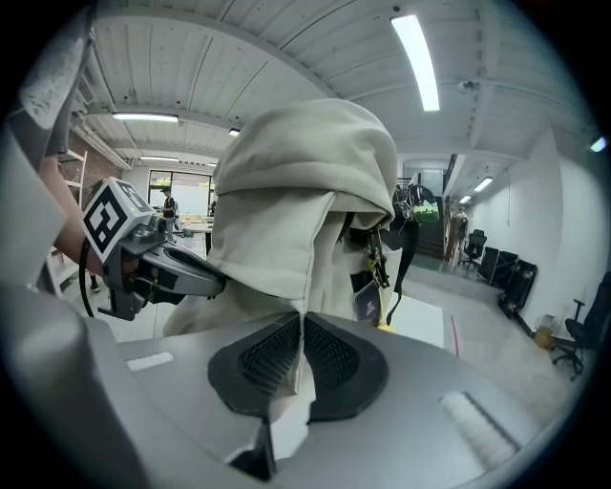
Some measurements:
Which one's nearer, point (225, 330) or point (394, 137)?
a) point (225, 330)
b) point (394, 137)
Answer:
a
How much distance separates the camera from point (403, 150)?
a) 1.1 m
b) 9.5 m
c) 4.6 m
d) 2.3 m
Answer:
d
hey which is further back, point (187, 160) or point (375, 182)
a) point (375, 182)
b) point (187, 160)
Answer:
b
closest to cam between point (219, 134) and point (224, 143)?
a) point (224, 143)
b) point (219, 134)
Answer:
b
